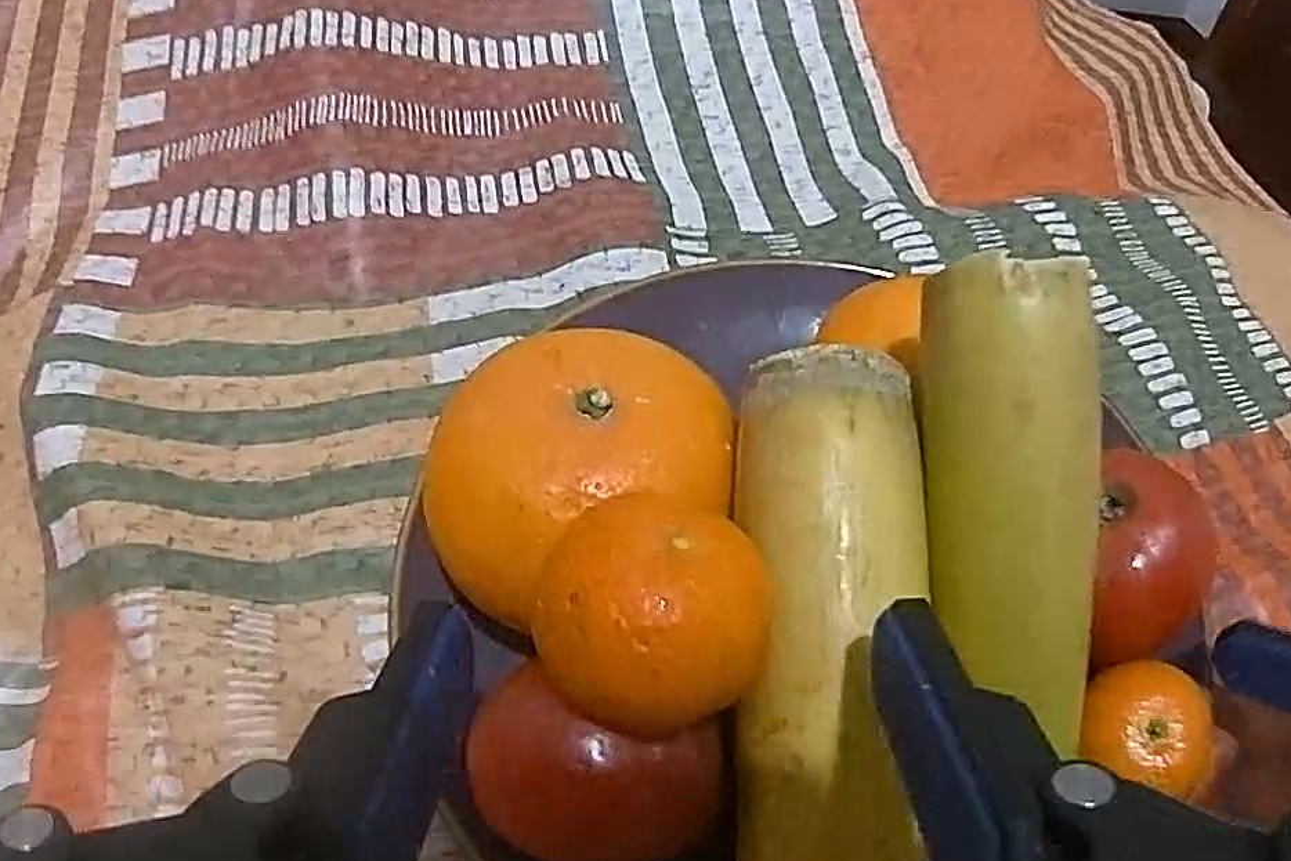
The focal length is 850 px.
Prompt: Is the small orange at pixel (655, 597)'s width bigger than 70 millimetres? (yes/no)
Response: No.

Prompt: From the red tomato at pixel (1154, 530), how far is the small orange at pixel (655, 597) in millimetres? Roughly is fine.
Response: 109 millimetres.

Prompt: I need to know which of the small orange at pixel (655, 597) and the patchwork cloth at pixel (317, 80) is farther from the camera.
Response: The patchwork cloth.

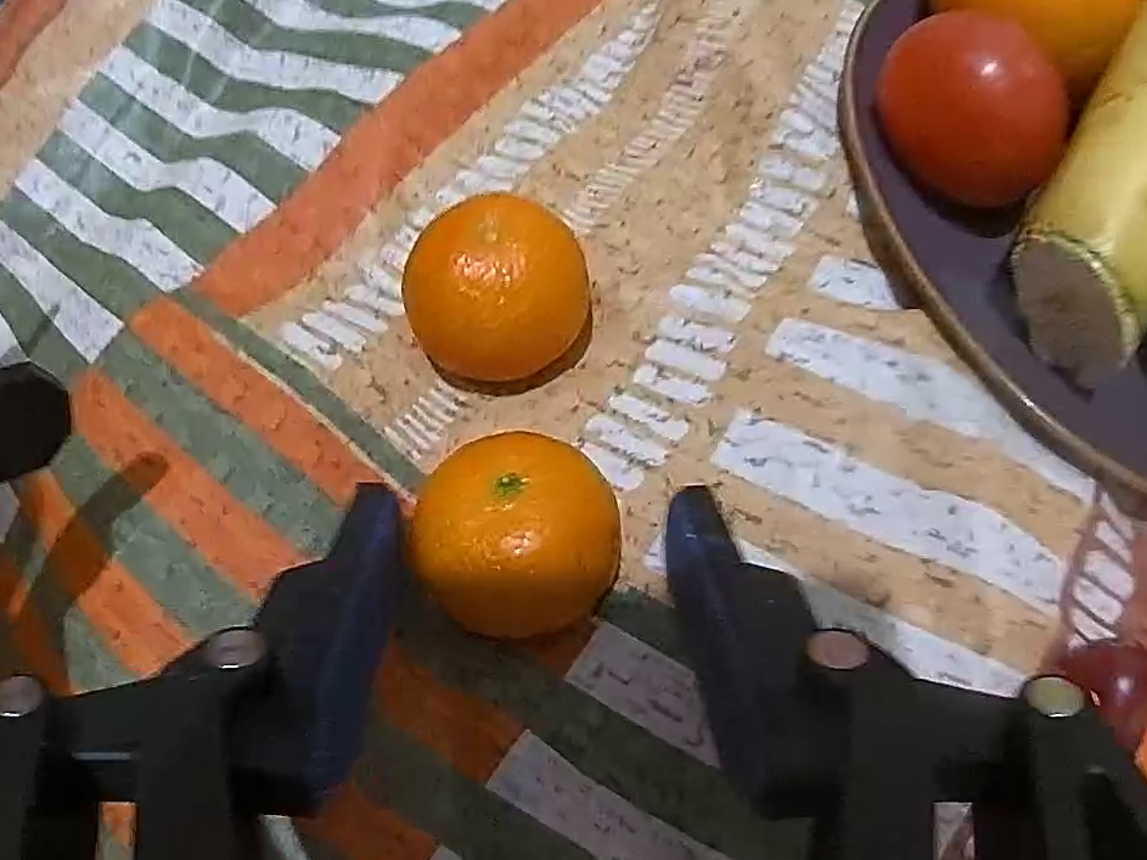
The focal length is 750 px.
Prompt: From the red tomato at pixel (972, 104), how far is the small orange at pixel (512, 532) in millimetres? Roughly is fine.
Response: 126 millimetres.

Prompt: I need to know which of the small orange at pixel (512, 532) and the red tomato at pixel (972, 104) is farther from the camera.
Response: The red tomato.

